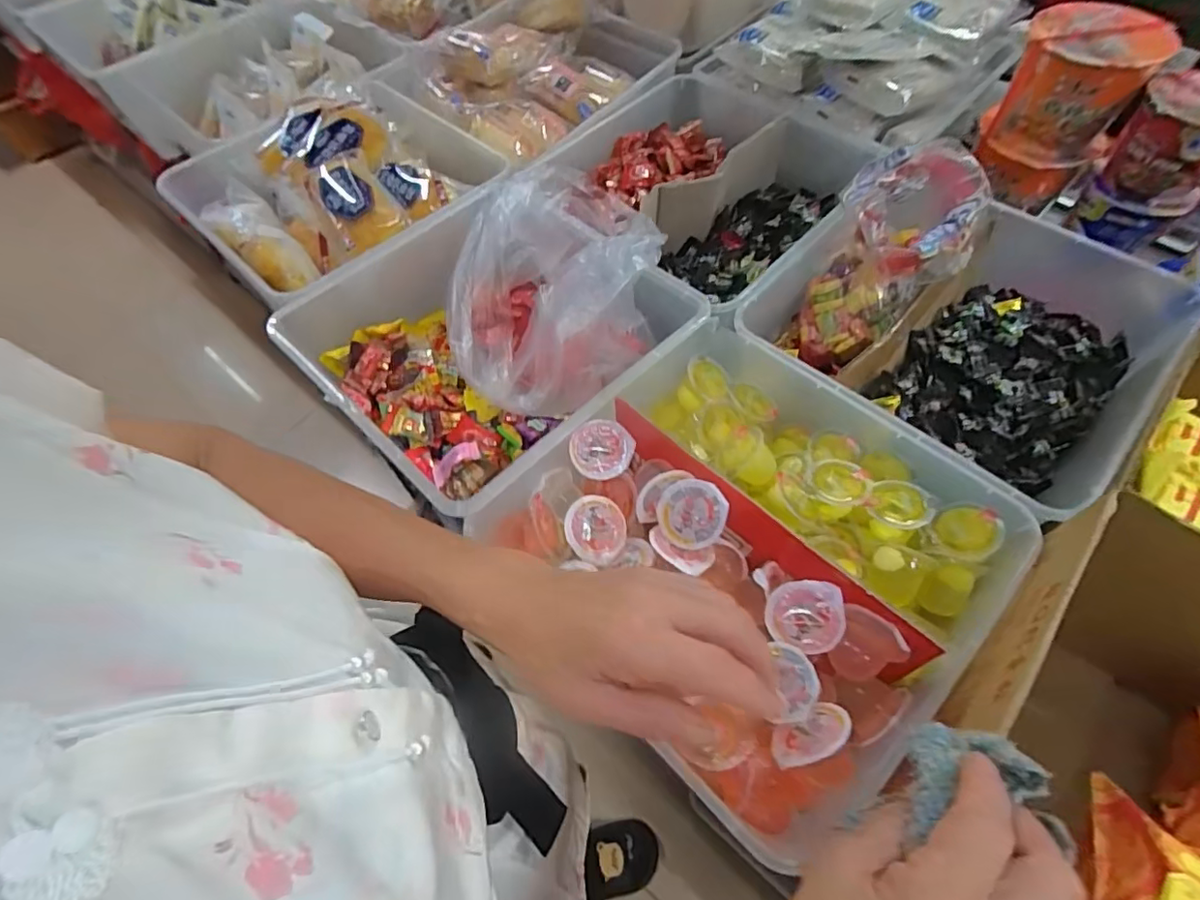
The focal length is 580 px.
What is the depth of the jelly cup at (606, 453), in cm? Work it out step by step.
Endpoints: (568, 449), (635, 449)
Actual span: about 5.5 cm
Apparent span = 635 - 568 = 67 px
Depth = focal length * actual span / apparent span = 580 * 5.5 / 67 = 47.6 cm
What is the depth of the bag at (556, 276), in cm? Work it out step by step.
Endpoints: (554, 166), (554, 417)
Actual span: about 24.6 cm
Apparent span = 417 - 166 = 251 px
Depth = focal length * actual span / apparent span = 580 * 24.6 / 251 = 56.8 cm
